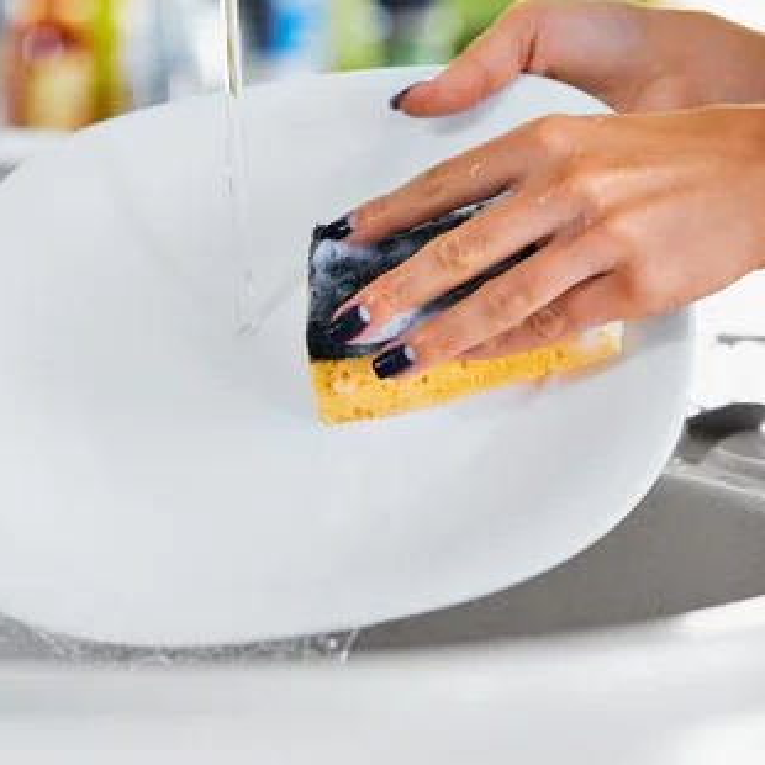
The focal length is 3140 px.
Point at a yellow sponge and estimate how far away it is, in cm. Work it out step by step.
Location: (447, 378)
Opposite edges: (317, 401), (620, 349)
Size in the image = sqrt((620 - 317)**2 + (401 - 349)**2) = 307 px
Real size ~ 9.8 cm
Depth = focal length * real size / size in the image = 3140 * 9.8 / 307 = 100.2 cm
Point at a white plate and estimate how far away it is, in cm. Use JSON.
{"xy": [220, 420], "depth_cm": 102.7}
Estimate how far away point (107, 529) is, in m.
0.98
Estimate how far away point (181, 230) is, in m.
1.08
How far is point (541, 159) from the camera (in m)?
0.97
